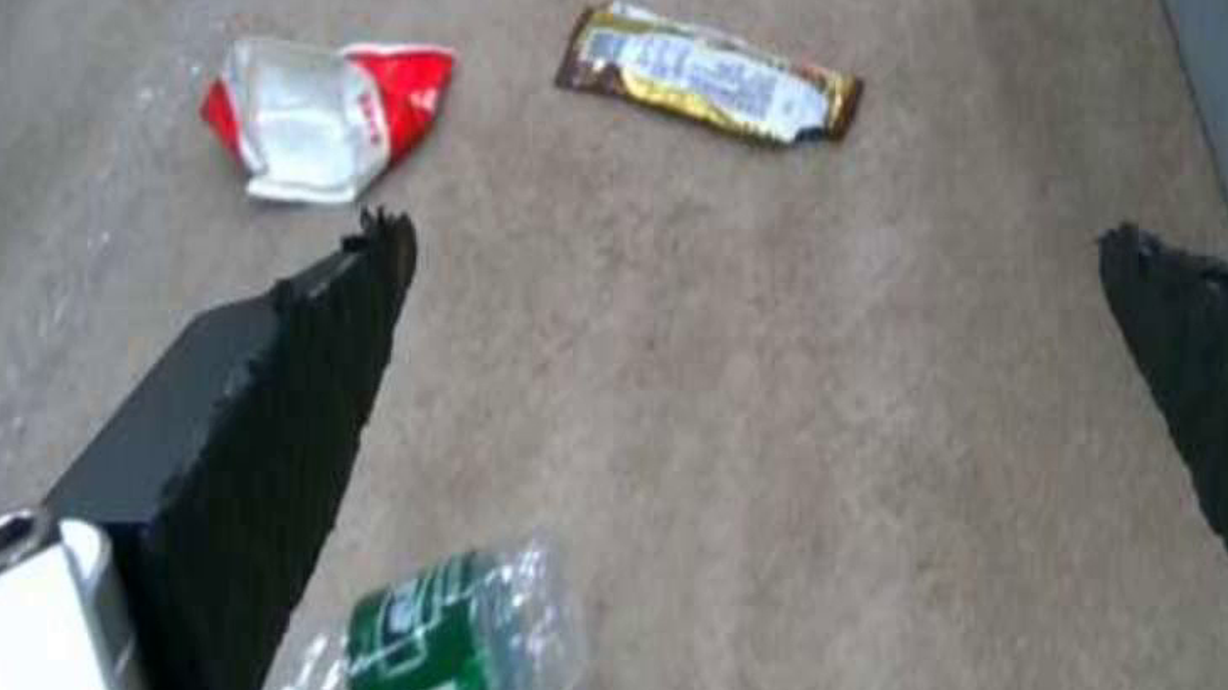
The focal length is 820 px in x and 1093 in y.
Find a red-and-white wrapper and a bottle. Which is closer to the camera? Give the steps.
Red-and-white wrapper: at (315, 122), depth ≈ 53.4 cm
Bottle: at (460, 652), depth ≈ 31.8 cm
Compare the depths: 31.8 < 53.4
Closer to the camera: bottle
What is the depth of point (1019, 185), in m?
0.511
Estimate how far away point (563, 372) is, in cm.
46.1
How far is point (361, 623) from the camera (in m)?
0.332
